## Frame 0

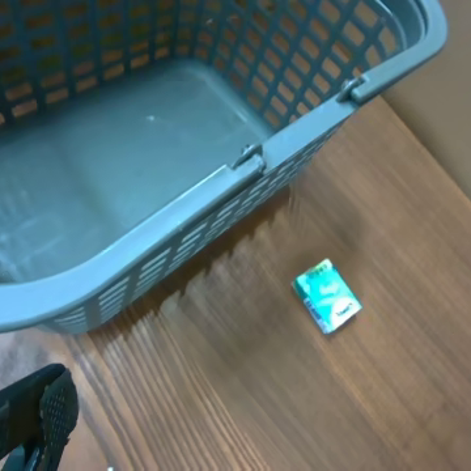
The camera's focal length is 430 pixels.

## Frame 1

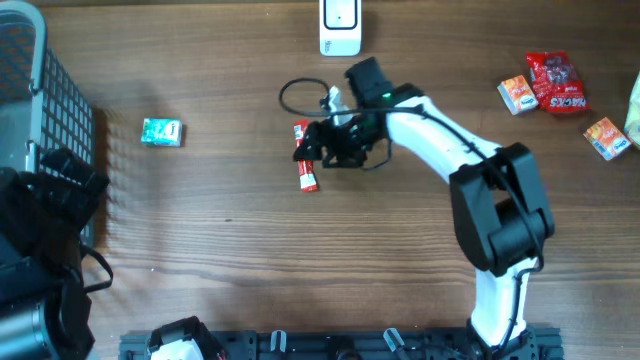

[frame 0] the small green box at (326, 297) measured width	55 mm
